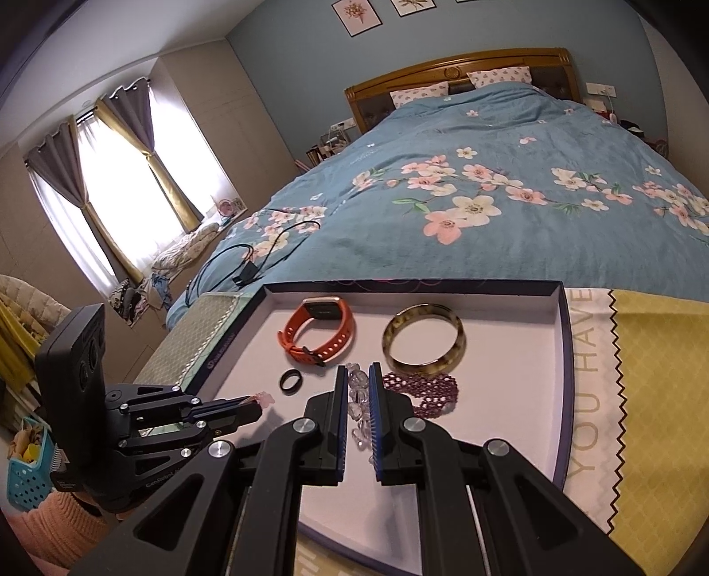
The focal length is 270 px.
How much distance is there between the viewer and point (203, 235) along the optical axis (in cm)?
198.3

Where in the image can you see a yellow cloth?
[656,377]

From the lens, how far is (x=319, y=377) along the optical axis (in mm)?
215

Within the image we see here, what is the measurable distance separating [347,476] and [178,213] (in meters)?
2.645

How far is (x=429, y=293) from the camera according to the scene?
0.678 feet

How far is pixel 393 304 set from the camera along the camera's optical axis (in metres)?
0.228

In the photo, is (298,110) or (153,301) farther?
(298,110)

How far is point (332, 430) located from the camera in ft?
0.257

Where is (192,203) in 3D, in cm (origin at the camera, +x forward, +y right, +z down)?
(208.5, -152.8, -96.9)

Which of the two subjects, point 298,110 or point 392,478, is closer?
point 392,478

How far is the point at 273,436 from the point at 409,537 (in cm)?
10.7

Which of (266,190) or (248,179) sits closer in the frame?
(248,179)

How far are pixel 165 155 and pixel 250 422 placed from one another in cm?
273.2

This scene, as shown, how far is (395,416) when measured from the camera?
8.7 centimetres

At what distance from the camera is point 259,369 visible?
9.86 inches

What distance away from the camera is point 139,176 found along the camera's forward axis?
162.7 centimetres

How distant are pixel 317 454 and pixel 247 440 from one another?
0.161 metres

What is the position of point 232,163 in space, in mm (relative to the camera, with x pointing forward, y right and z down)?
(2054, -1127, -1310)
